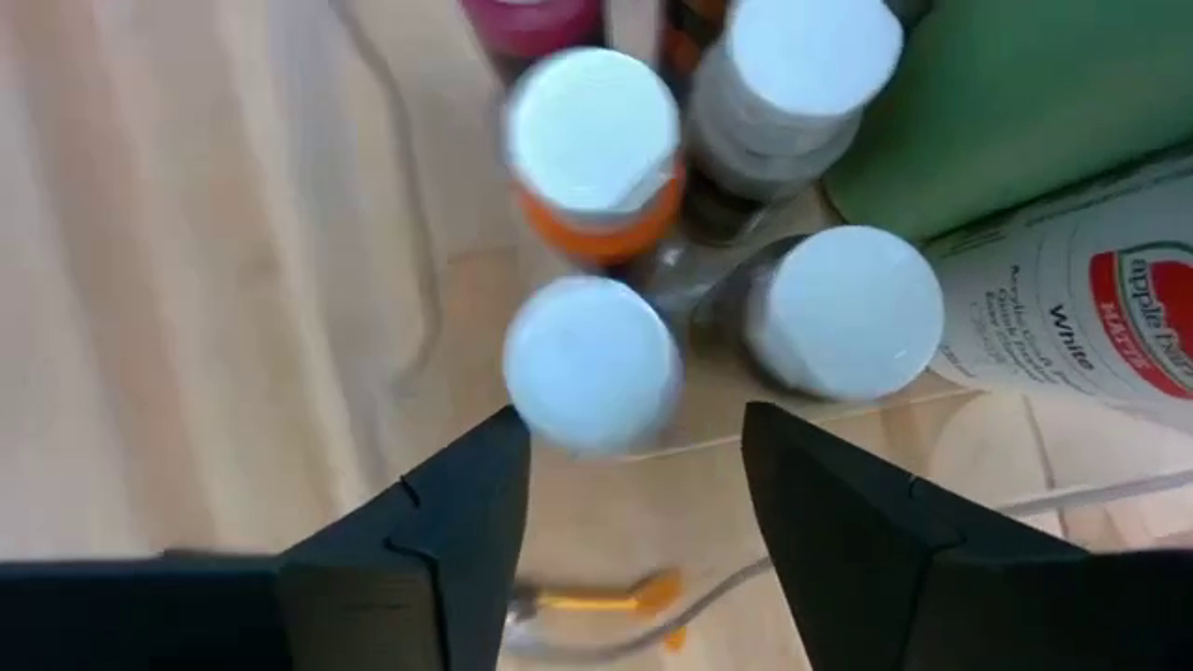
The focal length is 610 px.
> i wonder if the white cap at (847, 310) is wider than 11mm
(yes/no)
yes
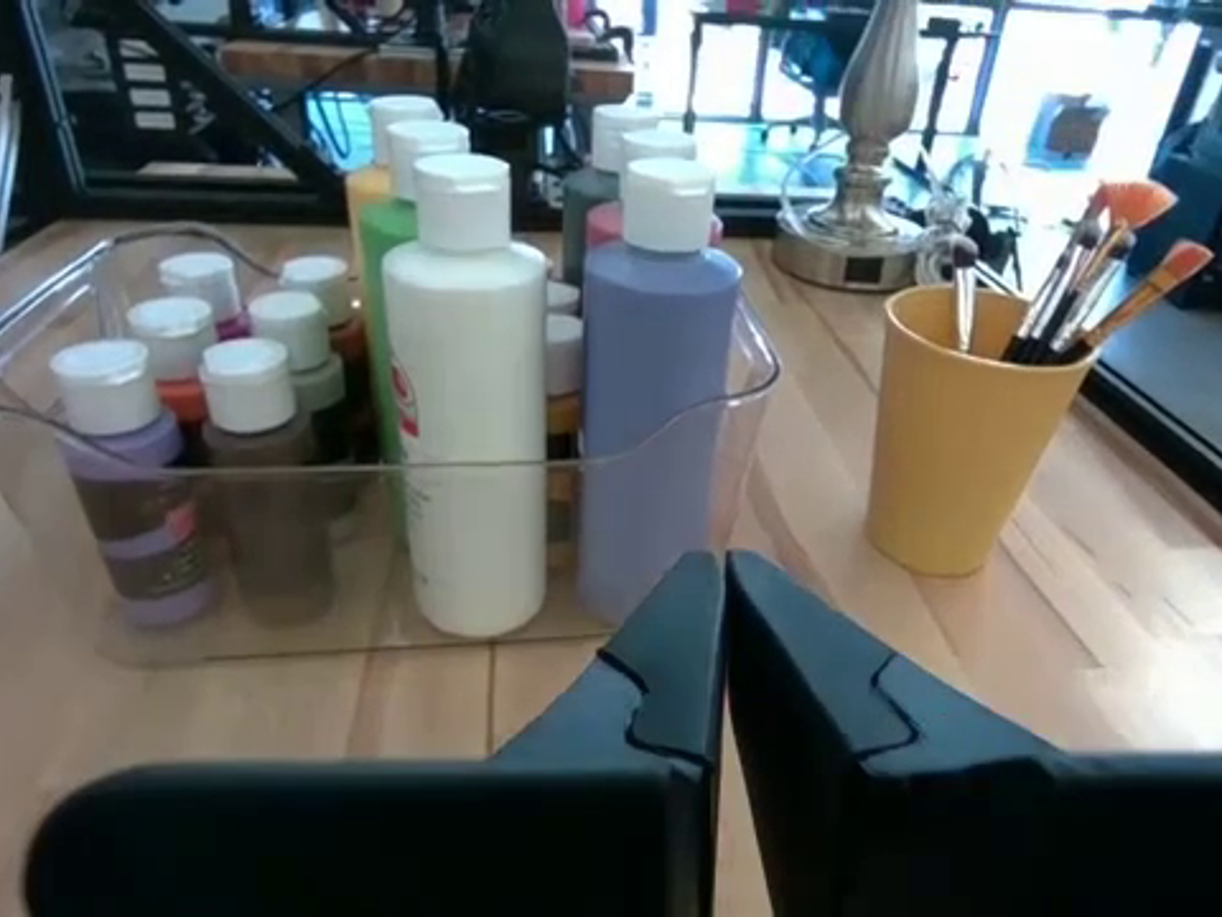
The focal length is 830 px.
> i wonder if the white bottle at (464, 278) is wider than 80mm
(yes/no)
no
